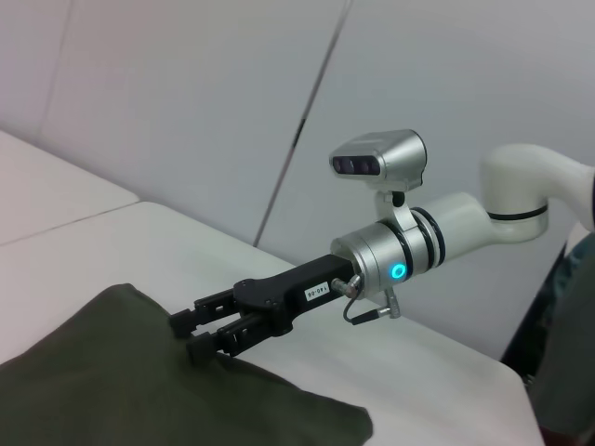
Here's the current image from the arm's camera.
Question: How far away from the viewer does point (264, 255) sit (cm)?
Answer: 82.9 centimeters

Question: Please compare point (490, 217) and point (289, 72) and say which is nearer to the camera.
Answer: point (490, 217)

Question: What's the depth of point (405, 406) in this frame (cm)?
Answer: 57.8 centimeters

